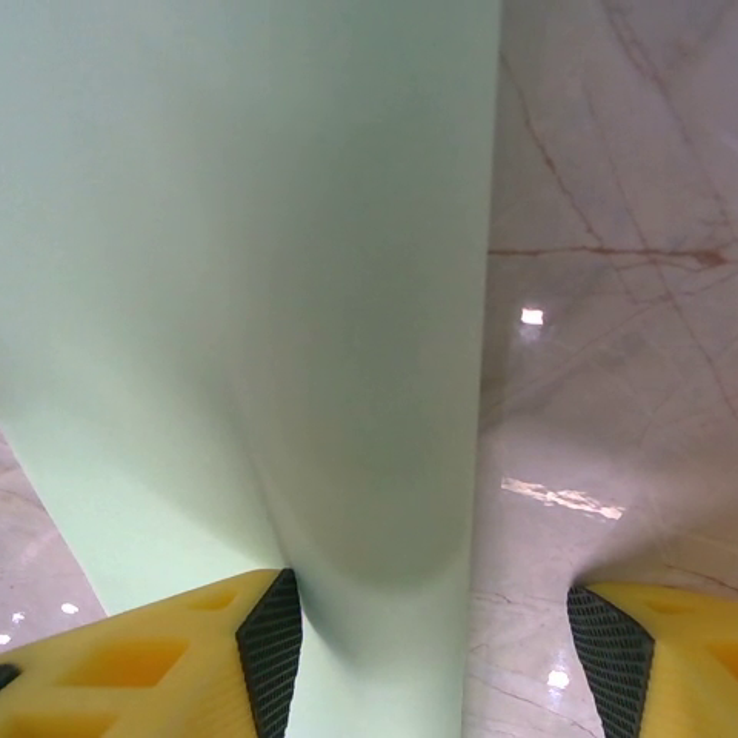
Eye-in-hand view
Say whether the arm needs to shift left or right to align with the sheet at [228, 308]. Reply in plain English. It's left for the sheet at [228, 308].
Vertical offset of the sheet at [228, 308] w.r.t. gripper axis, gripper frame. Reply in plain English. A correction of 4.7 cm up.
